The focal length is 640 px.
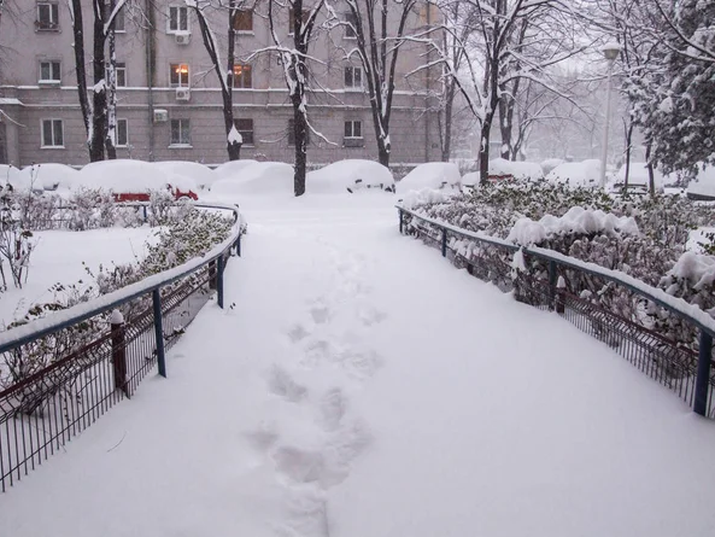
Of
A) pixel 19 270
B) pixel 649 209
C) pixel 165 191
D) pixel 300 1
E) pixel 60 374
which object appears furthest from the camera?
pixel 300 1

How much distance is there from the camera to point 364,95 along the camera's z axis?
3844cm

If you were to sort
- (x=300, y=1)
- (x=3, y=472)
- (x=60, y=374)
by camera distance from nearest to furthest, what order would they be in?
1. (x=3, y=472)
2. (x=60, y=374)
3. (x=300, y=1)

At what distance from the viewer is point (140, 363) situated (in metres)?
4.95

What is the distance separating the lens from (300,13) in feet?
74.0

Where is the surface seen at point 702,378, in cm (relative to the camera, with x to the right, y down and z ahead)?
(212, 67, 393)

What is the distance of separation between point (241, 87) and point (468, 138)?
47.2m

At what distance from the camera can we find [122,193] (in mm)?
17385

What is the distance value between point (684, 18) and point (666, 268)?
1358cm

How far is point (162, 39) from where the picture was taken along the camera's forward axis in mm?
36834

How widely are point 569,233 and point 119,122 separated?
35.3 meters

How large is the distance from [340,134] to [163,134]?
10.4 metres

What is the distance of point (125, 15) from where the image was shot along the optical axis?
35.9 meters

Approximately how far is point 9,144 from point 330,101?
18.2 m

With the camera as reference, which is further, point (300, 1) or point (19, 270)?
point (300, 1)

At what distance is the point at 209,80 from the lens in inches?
1469

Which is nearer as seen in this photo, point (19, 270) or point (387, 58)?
point (19, 270)

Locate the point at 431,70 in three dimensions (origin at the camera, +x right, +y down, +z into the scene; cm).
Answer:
(450, -1210, 3913)

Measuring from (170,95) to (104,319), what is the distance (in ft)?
112

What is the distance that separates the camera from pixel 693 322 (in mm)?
3881

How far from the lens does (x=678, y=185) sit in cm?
2534

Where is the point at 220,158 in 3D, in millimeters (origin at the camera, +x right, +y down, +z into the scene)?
(-8109, -6472, 37711)
